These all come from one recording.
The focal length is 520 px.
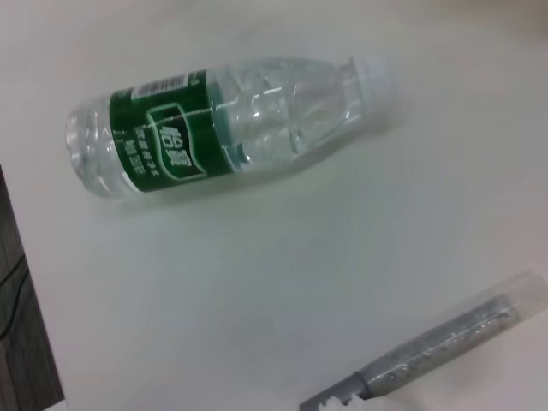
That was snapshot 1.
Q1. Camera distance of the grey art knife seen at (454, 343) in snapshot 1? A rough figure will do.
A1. Approx. 24 cm.

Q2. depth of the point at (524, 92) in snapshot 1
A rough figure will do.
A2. Approx. 30 cm.

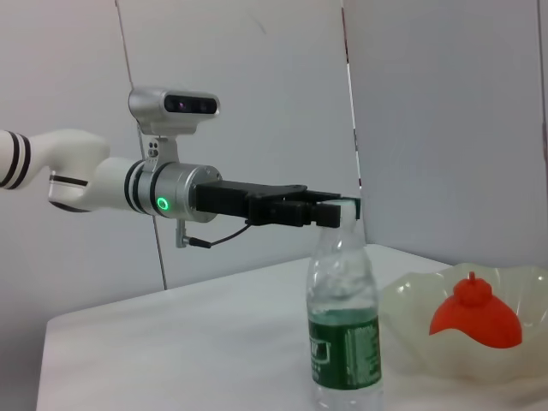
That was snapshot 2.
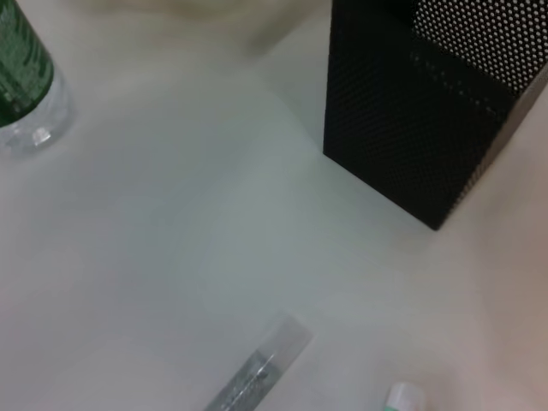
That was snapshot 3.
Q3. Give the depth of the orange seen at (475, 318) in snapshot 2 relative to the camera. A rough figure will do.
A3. Approx. 48 cm.

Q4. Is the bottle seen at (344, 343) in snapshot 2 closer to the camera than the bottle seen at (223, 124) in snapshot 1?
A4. Nope.

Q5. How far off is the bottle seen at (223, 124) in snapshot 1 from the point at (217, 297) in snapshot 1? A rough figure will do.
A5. Approx. 9 cm.

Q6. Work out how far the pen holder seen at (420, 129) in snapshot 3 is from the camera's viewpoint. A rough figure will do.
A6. Approx. 20 cm.

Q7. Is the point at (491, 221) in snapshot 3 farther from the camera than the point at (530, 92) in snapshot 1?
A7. Nope.

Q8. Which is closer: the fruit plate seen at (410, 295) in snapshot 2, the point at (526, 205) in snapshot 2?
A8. The fruit plate seen at (410, 295) in snapshot 2.

